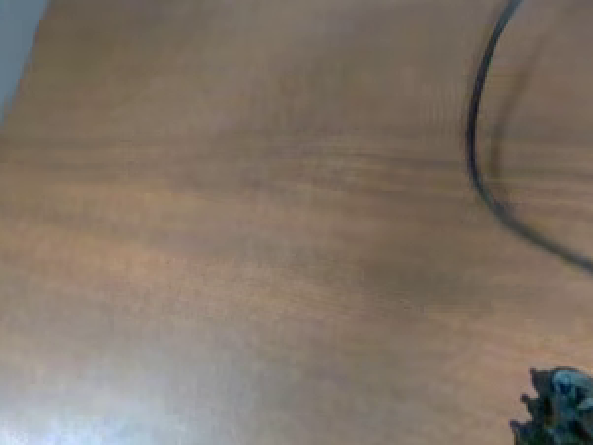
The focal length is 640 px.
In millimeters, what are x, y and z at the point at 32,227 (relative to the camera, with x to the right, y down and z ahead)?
(-253, 5, 590)

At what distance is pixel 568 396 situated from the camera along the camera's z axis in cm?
9.4

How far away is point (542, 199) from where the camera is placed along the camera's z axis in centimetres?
34.2

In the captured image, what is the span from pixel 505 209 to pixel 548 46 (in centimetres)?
9.8

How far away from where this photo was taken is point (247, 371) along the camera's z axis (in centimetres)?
40.4

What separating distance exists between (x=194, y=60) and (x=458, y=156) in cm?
26.4

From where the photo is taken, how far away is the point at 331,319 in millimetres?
384

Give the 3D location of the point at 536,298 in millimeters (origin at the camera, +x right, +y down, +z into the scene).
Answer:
(115, 36, 328)

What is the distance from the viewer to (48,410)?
19.33 inches

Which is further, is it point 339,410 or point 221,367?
point 221,367

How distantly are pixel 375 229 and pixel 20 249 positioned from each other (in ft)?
1.207

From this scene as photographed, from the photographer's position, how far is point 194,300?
44.7 cm

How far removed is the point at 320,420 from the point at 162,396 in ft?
0.405

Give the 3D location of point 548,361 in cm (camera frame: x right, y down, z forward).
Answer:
(11.6, 6.4, 31.6)

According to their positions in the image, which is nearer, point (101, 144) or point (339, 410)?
point (339, 410)

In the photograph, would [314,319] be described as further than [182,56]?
No

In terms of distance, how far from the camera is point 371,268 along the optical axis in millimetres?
382

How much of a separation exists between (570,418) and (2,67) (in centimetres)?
26.9

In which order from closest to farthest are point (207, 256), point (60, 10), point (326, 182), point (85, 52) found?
point (326, 182) < point (207, 256) < point (85, 52) < point (60, 10)

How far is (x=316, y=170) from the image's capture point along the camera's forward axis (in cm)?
42.8

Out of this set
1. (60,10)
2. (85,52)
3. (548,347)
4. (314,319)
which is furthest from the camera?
(60,10)

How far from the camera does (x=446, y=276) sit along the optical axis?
1.168 ft

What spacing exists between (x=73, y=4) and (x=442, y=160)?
512mm
